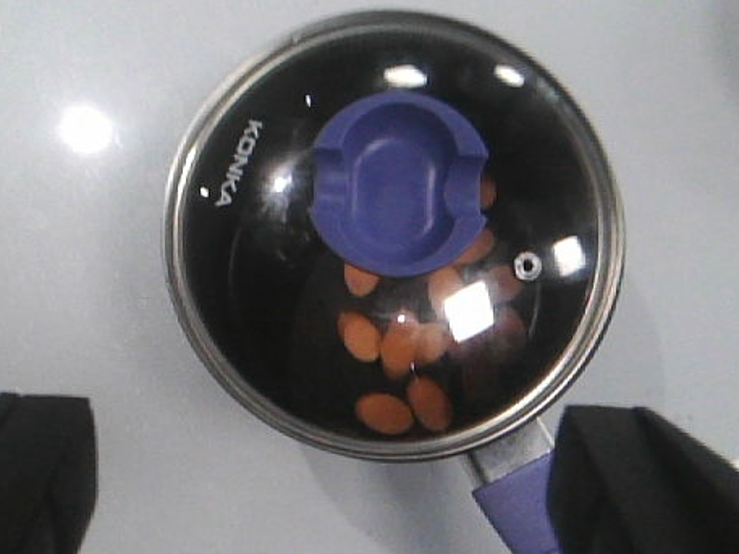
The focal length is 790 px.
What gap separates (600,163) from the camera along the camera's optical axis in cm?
30.7

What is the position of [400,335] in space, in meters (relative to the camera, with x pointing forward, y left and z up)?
(0.291, -0.011, -0.021)

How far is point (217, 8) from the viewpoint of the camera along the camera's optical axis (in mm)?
418

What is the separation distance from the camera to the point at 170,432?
1.224 ft

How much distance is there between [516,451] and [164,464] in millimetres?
170

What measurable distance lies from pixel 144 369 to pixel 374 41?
0.188 m

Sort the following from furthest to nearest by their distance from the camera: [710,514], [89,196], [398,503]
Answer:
1. [89,196]
2. [398,503]
3. [710,514]

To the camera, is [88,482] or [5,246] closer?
[88,482]

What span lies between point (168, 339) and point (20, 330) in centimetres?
7.4

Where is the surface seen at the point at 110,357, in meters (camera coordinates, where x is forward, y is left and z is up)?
(0.379, 0.126, -0.039)

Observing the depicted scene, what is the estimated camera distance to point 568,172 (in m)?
0.304

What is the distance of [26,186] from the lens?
397mm

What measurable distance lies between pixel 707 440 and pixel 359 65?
0.761ft

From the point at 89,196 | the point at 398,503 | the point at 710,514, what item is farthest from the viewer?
the point at 89,196

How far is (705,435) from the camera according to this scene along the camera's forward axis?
0.376 m

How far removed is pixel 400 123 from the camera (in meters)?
0.257

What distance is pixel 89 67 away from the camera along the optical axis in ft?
1.346

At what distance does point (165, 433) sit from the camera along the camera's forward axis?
1.224 feet

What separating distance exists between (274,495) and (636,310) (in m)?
0.192

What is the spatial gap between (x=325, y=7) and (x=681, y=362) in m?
0.252

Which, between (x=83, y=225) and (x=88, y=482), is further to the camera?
(x=83, y=225)

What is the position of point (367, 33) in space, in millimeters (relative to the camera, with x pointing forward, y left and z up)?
(318, 1, 98)

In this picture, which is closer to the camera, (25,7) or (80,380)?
(80,380)
